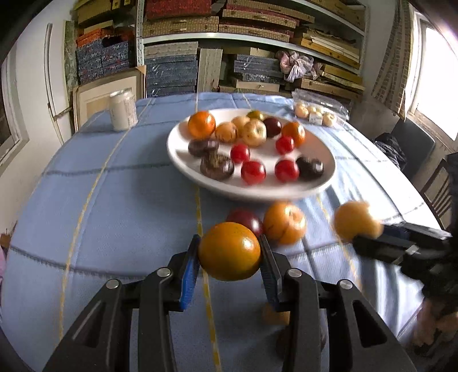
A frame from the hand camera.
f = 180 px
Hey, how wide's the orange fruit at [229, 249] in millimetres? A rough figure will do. Best guess: 36 millimeters.
